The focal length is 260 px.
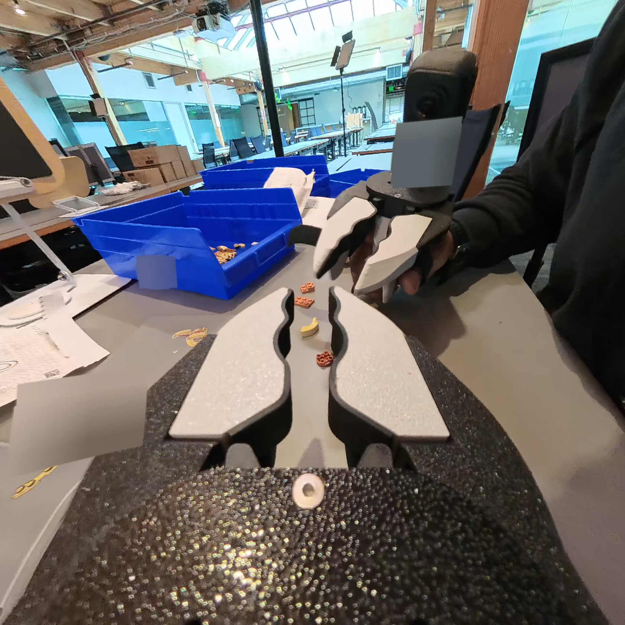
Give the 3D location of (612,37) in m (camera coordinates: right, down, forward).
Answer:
(0.239, -0.219, 0.208)

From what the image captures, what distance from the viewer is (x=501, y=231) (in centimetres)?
32.0

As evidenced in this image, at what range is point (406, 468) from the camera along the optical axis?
0.198 feet

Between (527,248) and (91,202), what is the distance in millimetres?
2108

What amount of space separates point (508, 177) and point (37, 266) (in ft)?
7.734

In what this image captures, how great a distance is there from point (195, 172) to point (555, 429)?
3.202 metres

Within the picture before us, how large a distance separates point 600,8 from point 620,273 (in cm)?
443.5

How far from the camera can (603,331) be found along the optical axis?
0.197 m

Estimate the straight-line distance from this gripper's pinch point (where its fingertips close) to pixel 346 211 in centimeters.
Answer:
11.2

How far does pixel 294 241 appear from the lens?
1.299 ft

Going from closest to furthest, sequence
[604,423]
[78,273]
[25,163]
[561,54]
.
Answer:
1. [604,423]
2. [25,163]
3. [78,273]
4. [561,54]

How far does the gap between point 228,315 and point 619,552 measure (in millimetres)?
340

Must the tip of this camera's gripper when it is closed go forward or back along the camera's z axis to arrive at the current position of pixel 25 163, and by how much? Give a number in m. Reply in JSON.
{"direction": "forward", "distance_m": 0.260}

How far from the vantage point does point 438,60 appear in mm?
171

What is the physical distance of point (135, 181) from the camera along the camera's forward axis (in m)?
2.101

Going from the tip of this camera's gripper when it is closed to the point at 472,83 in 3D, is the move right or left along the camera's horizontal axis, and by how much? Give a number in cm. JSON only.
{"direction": "right", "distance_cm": 10.7}

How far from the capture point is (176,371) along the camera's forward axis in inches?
3.11

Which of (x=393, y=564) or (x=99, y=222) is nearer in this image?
(x=393, y=564)

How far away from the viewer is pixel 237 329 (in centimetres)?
9.6

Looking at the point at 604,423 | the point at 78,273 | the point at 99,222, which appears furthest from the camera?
the point at 78,273

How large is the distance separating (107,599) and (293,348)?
229 mm

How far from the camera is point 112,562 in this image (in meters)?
0.041

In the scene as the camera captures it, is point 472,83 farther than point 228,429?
Yes

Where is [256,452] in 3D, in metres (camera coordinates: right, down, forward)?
(-0.015, 0.038, 0.071)

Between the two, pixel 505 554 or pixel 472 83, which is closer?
pixel 505 554

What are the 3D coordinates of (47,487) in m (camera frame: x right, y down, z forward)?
(-0.140, 0.092, 0.138)

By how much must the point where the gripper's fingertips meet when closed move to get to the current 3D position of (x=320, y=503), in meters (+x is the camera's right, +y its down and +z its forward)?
(0.002, 0.046, -0.095)
